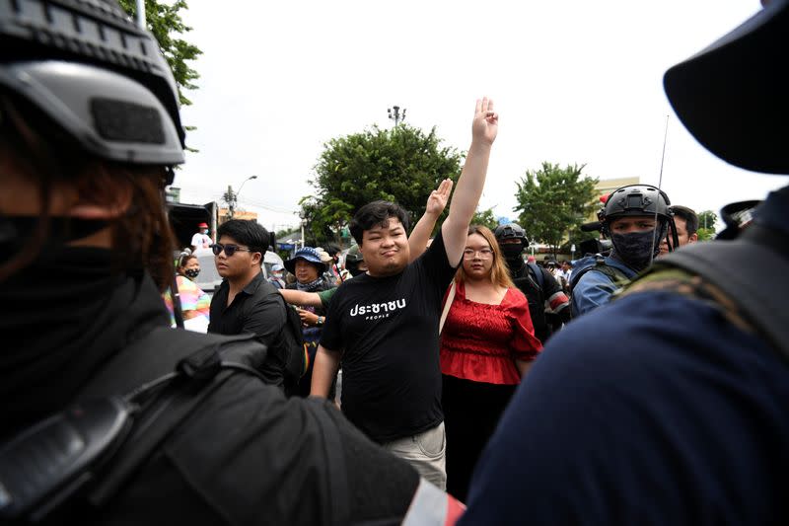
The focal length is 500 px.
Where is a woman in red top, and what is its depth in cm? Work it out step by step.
Position in the image: (480, 353)
Edges: (463, 499), (492, 233)
Size in the image = √((492 − 463)² + (499 − 233)²) = 268 px
Physical size ≈ 106.9 cm
Depth = focal length × physical size ÷ size in the image = 500 × 106.9 ÷ 268 = 199.4 cm
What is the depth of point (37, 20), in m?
0.63
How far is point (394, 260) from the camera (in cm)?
170.4
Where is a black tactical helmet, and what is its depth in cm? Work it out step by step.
Position in the image: (635, 204)
Edges: (598, 213), (668, 199)
Size in the image = √((668 − 598)² + (213 − 199)²) = 71 px
Physical size ≈ 24.5 cm
Depth = focal length × physical size ÷ size in the image = 500 × 24.5 ÷ 71 = 172.5 cm
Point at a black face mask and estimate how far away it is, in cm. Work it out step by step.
Position in the image: (637, 248)
Edges: (614, 251), (659, 245)
Size in the image = √((659 − 614)² + (251 − 245)²) = 45 px
Physical size ≈ 15.3 cm
Depth = focal length × physical size ÷ size in the image = 500 × 15.3 ÷ 45 = 170.0 cm
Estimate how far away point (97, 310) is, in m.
0.66
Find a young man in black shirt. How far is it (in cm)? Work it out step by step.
Position in the image: (400, 318)
Edges: (374, 439), (477, 102)
Size in the image = √((477 − 374)² + (439 − 102)²) = 352 px
Physical size ≈ 114.8 cm
Depth = focal length × physical size ÷ size in the image = 500 × 114.8 ÷ 352 = 163.1 cm
